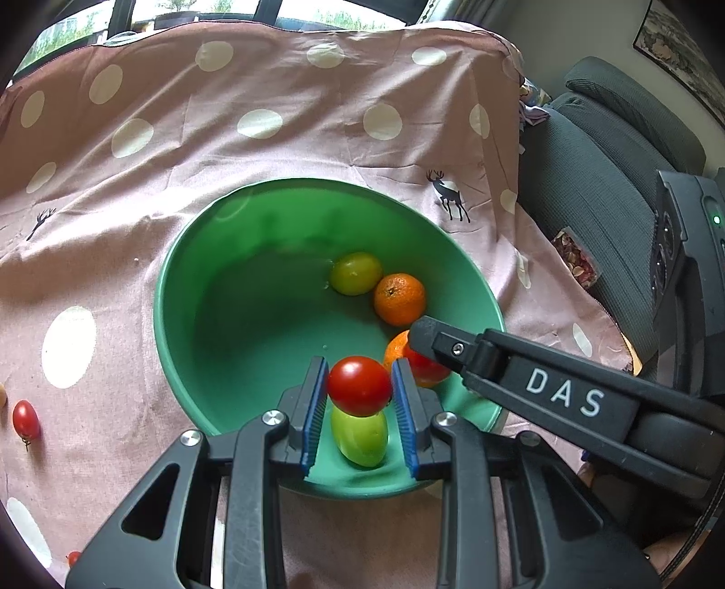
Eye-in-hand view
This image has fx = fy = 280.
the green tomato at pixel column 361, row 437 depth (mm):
139
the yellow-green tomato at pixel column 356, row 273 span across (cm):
3.5
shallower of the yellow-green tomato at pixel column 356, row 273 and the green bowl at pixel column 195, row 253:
green bowl
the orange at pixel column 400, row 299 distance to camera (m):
0.208
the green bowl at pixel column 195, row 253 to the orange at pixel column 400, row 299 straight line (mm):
145
